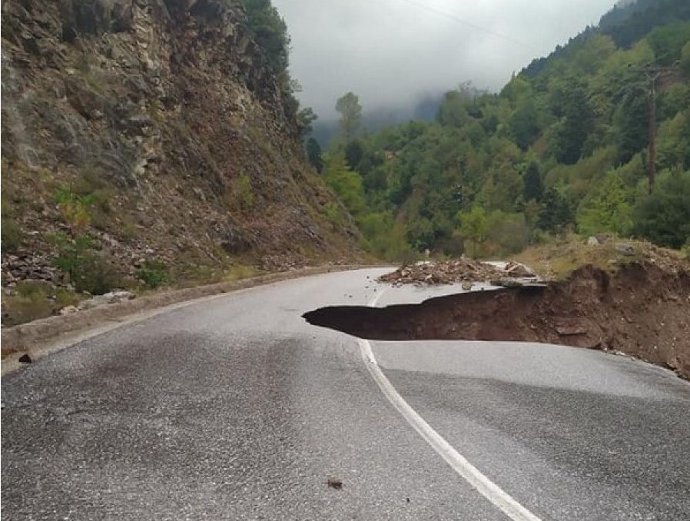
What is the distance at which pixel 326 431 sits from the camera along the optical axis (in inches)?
194

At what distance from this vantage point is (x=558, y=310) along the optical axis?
17141mm

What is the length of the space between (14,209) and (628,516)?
1379 cm

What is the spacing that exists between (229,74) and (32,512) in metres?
37.7

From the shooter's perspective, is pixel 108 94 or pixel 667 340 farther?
pixel 108 94

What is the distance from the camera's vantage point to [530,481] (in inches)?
162

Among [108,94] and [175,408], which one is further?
[108,94]

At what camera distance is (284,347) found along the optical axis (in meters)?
8.51

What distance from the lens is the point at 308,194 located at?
44031mm

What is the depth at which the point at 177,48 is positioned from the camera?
31.8 m

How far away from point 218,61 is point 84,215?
24.9 m

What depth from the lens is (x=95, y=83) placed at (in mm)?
21594

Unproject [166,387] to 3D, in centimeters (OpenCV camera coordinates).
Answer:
(-190, 135, 591)

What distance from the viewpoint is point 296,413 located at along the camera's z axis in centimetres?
537

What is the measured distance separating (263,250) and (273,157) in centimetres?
1227

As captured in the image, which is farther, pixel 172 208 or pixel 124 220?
pixel 172 208

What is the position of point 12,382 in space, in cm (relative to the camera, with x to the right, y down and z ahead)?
(-340, 125, 570)

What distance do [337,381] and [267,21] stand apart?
169ft

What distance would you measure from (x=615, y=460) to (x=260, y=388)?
3538 millimetres

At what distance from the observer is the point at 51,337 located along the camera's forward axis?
322 inches

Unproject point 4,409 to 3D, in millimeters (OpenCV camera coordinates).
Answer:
(-2989, 1314, 4895)

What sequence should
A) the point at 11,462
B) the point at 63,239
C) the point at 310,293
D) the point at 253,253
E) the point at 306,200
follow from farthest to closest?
the point at 306,200 → the point at 253,253 → the point at 310,293 → the point at 63,239 → the point at 11,462

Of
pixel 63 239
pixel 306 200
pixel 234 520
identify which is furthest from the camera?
pixel 306 200
